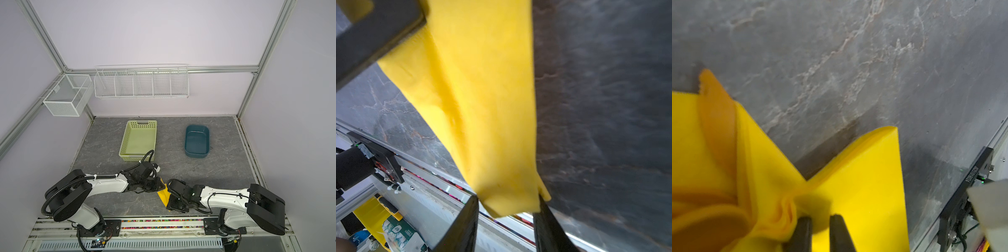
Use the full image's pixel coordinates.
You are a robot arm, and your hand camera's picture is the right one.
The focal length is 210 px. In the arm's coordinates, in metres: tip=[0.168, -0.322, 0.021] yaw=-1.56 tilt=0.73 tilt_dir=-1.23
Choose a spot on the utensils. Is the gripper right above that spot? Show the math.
Utensils: pixel (717, 118)
Where the gripper would land: (800, 218)
Gap right in the picture ≈ -0.032 m
Gap up in the picture ≈ 0.053 m
Picture right, in the arm's axes = (cos(yaw), sin(yaw)) = (cos(-1.56), sin(-1.56)) = (0.011, -1.000)
Picture up, in the arm's axes = (-sin(yaw), cos(yaw)) = (1.000, 0.011)
Move = gap right · picture right + gap up · picture up = -0.032 · (0.011, -1.000) + 0.053 · (1.000, 0.011) = (0.053, 0.033) m
New position = tip + move = (0.168, -0.322) + (0.053, 0.033) = (0.221, -0.289) m
Length of the move = √(0.053² + 0.033²) = 0.062 m
Lined up (within 0.02 m)? 0.062 ≥ 0.02, so no
